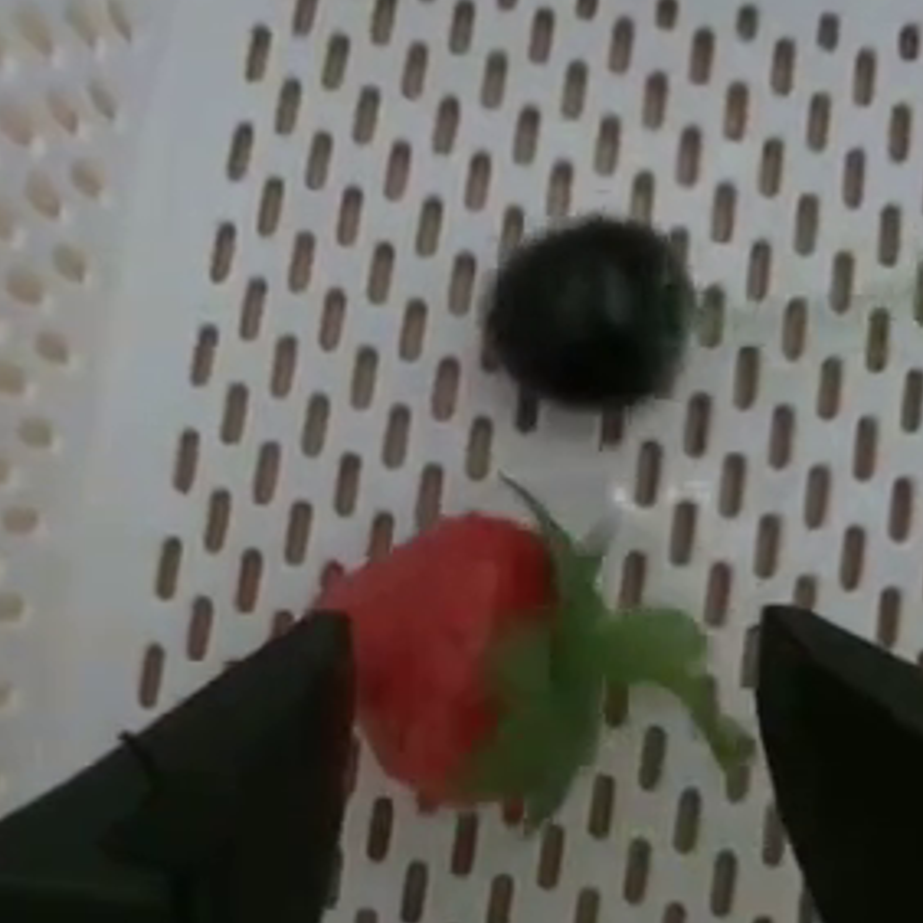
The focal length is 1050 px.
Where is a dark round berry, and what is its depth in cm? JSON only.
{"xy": [587, 322], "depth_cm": 14.0}
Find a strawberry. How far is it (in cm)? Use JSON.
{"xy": [492, 646], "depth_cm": 13.2}
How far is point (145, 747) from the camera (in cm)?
7.2
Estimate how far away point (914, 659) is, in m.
0.15
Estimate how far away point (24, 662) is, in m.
0.15
